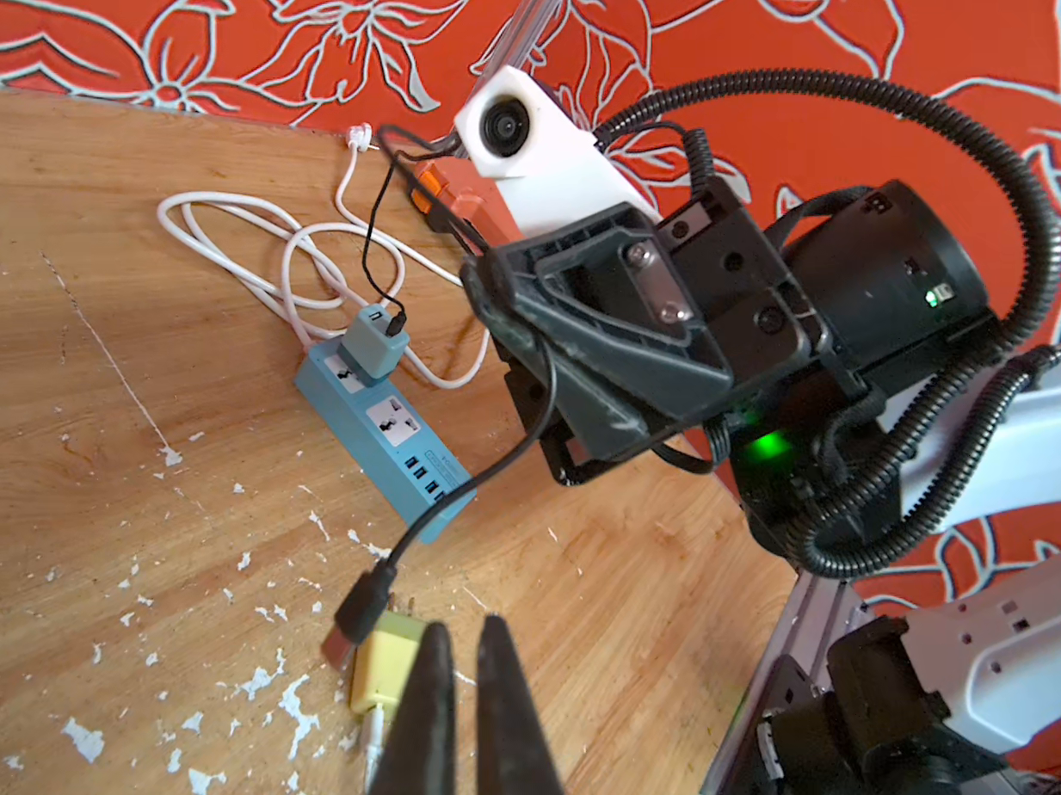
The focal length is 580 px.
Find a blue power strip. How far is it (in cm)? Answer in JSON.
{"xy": [389, 440], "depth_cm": 41.7}
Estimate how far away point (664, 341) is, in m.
0.176
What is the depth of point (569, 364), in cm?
18.3
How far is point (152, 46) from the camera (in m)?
0.580
